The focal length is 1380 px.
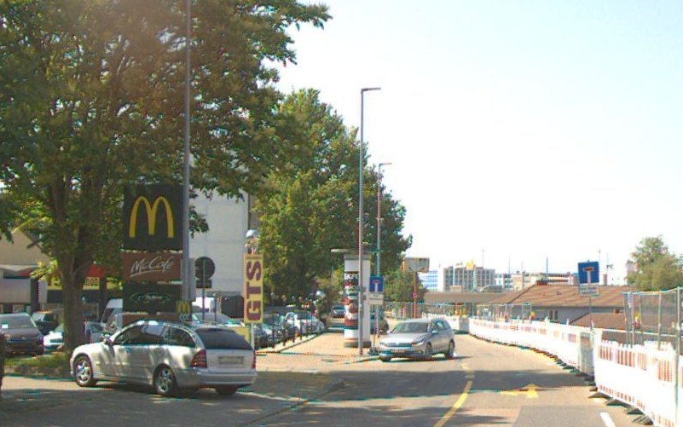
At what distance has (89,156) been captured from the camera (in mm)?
31596

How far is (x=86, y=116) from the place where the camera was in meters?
34.8

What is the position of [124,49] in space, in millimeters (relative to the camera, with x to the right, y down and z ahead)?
(-5558, -3993, 35931)

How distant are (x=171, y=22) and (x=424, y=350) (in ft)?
69.2

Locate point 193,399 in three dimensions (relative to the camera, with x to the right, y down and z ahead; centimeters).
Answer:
(-283, 338, 2630)

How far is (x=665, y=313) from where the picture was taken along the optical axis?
23.5 meters

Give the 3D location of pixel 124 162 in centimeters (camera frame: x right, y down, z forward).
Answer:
(-517, -114, 3328)

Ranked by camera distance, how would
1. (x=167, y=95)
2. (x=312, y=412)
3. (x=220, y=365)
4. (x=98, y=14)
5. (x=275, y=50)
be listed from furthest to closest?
(x=275, y=50), (x=167, y=95), (x=98, y=14), (x=220, y=365), (x=312, y=412)

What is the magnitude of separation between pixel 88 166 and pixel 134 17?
3.62 m

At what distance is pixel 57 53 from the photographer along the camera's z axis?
33.1 meters

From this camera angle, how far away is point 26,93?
2625 centimetres

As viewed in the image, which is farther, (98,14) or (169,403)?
(98,14)

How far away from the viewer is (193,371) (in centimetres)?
2624

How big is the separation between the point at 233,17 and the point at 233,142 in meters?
3.03

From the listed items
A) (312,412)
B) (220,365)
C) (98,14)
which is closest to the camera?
(312,412)

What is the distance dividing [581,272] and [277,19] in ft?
36.8

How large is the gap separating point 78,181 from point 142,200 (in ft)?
12.7

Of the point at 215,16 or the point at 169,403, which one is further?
the point at 215,16

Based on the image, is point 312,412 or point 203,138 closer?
point 312,412

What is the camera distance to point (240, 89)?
34.4 meters

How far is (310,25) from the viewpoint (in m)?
39.4

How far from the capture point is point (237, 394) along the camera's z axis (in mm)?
27474

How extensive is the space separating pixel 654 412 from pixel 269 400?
28.9 feet
